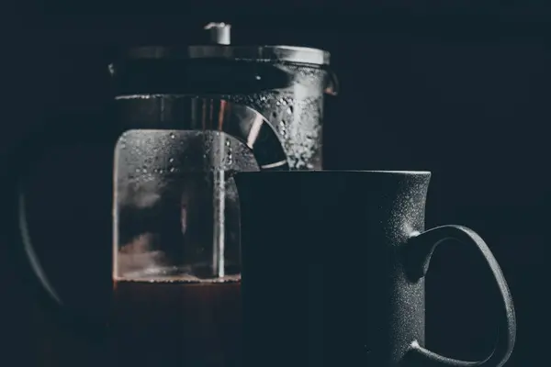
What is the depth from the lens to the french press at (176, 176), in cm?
74.9
